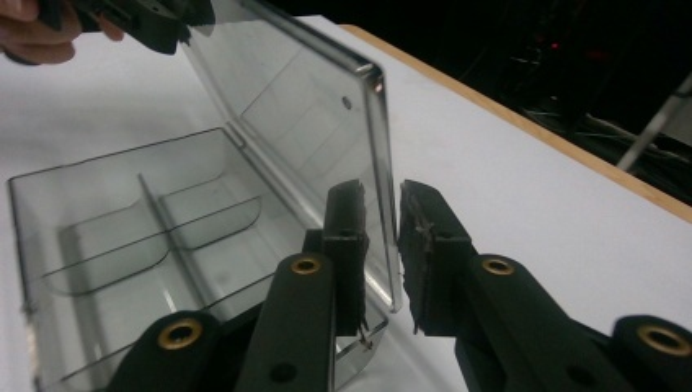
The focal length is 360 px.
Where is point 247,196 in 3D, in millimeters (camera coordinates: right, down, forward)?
(-74, 1, 269)

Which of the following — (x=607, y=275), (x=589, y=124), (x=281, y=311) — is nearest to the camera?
(x=281, y=311)

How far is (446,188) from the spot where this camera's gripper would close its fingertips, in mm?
210

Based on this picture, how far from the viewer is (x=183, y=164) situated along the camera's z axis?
251 millimetres

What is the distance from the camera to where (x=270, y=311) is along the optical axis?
57 mm

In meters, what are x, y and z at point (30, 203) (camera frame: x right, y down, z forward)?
(-0.183, 0.005, 0.205)

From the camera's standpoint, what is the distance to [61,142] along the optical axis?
0.962 feet

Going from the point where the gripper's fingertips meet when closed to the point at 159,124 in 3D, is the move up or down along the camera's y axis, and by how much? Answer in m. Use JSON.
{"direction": "up", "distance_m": 0.072}

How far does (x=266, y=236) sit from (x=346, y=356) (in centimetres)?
11.4

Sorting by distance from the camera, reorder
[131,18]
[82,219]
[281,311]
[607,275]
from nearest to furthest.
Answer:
[281,311] → [131,18] → [82,219] → [607,275]

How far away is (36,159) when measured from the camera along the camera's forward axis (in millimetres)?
275

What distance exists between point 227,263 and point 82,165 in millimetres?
103

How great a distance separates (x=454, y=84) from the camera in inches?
20.10

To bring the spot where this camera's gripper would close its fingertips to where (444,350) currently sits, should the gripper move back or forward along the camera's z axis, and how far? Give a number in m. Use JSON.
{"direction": "forward", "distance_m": 0.085}

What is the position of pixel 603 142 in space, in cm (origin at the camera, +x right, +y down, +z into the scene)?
(123.2, -25.1, 168.3)

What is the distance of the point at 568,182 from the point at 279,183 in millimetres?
280

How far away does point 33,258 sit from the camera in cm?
17.6

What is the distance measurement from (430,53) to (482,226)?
62.87 inches

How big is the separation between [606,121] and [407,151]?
194.5 cm

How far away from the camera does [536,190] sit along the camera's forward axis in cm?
32.1

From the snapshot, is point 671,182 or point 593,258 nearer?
point 593,258

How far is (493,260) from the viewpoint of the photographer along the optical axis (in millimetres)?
72

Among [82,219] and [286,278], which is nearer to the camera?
[286,278]

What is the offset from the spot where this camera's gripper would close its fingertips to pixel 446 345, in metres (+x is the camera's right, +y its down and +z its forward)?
(0.048, 0.078, 0.087)

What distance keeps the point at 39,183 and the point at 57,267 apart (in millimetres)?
49

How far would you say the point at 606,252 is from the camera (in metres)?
0.27

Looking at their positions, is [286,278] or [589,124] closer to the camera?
[286,278]
